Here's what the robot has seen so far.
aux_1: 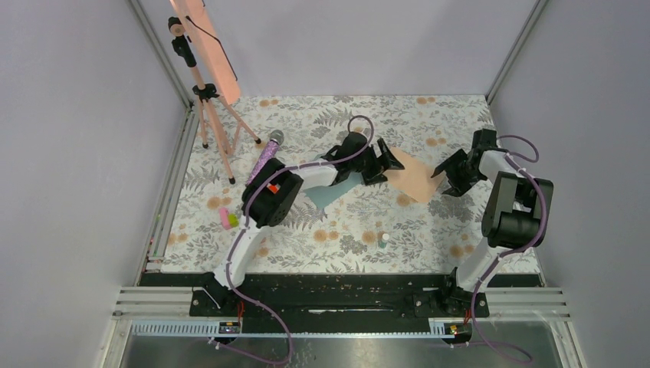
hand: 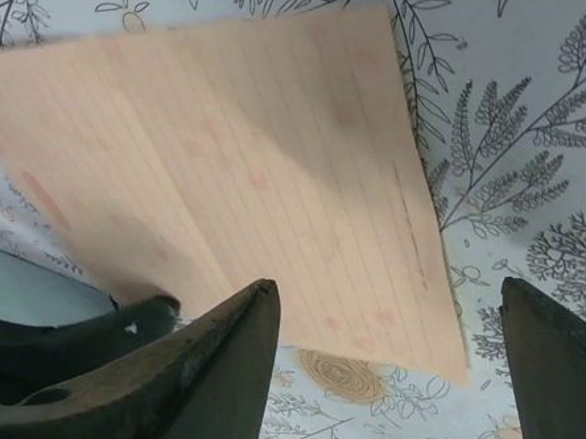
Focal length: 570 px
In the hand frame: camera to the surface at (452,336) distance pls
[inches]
7.8

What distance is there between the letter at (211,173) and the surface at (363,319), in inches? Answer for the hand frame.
3.1

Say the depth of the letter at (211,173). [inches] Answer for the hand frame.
8.1

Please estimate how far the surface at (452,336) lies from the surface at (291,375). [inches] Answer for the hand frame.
4.1

